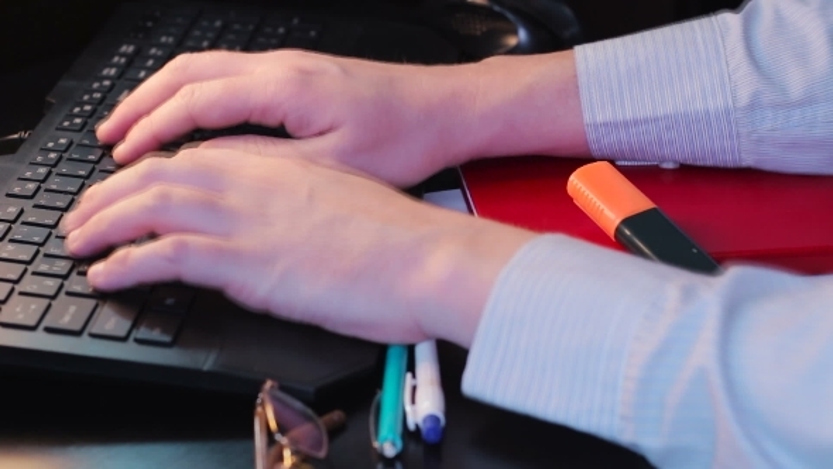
From this photo, how wide is the shirt cuff at pixel (660, 96) (cm)? No need to be exact. Say it as you would aloud. Answer: Seven centimetres
In the real world, how wide is the orange highlighter (cm)? No need to be exact. Say it as you would aloud. Answer: Two centimetres
Is the highlighter cap's width under 1 centimetre? Return a boolean. Answer: False
